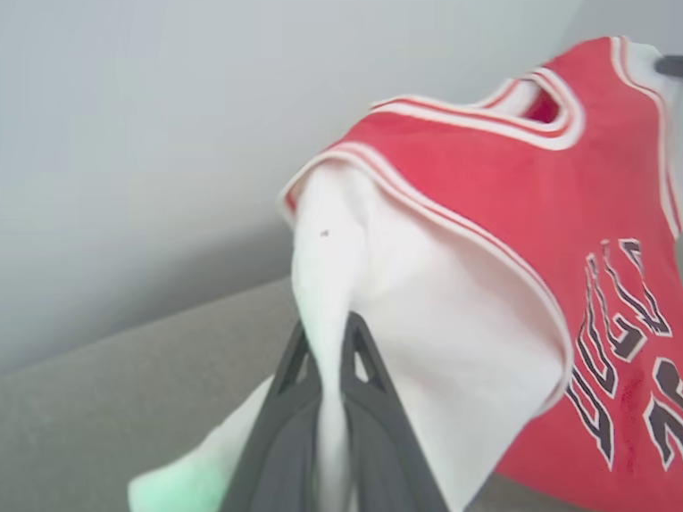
As for the surface at [231, 134] and the surface at [255, 363], the farther away is the surface at [231, 134].
Between the surface at [68, 474] and the surface at [220, 33], the greater distance from the camera belongs to the surface at [220, 33].
Along the camera's viewing axis, the surface at [225, 30] is 11 inches out.
The camera depth at the surface at [347, 44] is 13 inches.
The real-world distance between the surface at [225, 30] and the surface at [68, 474] is approximately 11 inches.
